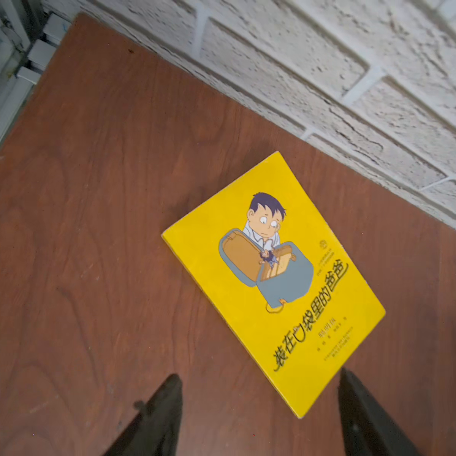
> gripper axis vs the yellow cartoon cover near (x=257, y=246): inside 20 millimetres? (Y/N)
N
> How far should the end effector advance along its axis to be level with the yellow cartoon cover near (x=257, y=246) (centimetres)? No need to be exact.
Roughly 16 centimetres
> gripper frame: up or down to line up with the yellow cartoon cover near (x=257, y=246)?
Down
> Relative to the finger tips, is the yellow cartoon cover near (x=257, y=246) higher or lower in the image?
Higher
